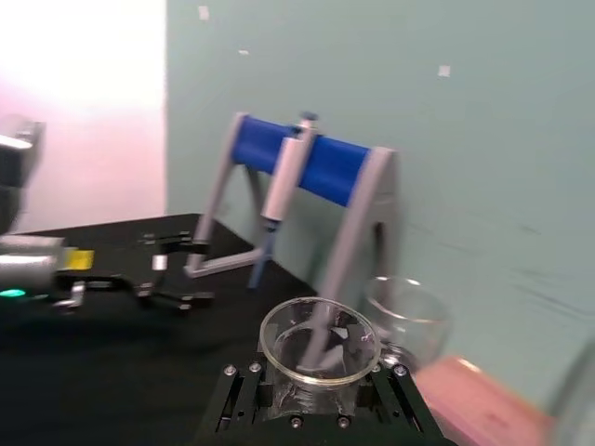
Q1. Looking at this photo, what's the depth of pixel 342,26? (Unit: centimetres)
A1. 50.9

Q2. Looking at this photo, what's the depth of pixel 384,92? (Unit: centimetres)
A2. 47.2

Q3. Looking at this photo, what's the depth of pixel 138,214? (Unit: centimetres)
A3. 110.4

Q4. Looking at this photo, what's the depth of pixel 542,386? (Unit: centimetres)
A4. 37.1

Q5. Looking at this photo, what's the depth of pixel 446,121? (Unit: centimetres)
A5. 41.3

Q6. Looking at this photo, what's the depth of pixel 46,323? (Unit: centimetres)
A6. 46.1

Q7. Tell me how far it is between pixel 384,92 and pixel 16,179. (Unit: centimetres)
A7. 40.5

